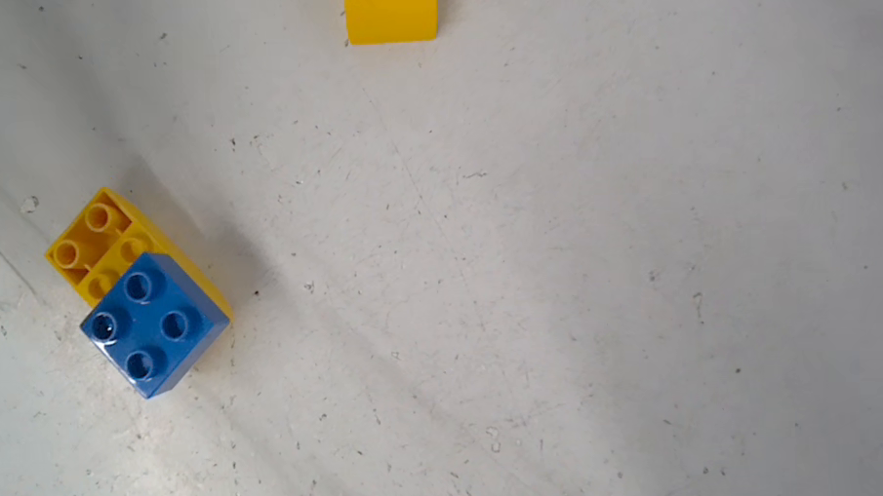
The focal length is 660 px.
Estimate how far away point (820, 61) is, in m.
0.231
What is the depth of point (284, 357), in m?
0.241
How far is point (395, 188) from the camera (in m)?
0.240
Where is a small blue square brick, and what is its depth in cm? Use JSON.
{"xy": [153, 323], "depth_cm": 20.9}
